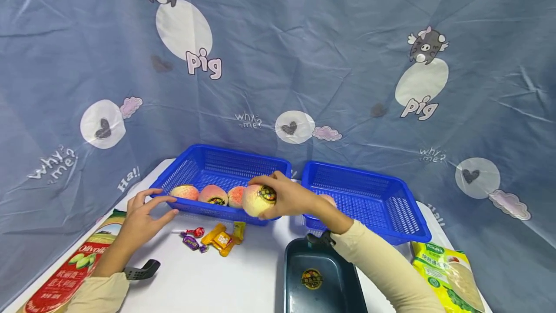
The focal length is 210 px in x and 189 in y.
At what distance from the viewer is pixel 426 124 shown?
63.2 cm

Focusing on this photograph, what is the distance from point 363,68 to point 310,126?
0.220 metres

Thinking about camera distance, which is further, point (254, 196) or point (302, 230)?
point (302, 230)

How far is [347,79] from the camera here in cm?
54.6

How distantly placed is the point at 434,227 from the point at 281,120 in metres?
0.650

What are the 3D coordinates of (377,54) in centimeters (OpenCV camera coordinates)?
(23.0, -27.5, 50.4)

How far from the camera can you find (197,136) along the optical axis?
70.5 centimetres

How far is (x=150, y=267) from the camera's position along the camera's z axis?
0.412 m

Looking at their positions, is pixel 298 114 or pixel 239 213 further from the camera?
pixel 298 114

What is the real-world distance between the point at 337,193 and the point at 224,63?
22.92 inches

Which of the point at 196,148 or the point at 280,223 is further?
the point at 196,148

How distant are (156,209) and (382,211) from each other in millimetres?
702

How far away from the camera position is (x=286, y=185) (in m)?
0.415

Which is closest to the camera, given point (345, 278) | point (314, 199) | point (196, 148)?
point (314, 199)

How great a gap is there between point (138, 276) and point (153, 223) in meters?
0.107

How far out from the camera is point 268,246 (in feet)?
1.802

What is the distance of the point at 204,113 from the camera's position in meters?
0.647

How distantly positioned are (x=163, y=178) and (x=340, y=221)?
466mm

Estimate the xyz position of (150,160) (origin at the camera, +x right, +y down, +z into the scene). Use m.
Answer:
(-0.457, 0.016, 0.718)

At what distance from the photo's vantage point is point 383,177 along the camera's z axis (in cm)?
70.9

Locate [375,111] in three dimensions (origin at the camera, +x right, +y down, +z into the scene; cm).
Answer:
(26.2, -14.1, 58.8)

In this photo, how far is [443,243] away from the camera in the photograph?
2.122ft

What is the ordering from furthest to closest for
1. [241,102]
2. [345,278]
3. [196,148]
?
[196,148], [241,102], [345,278]
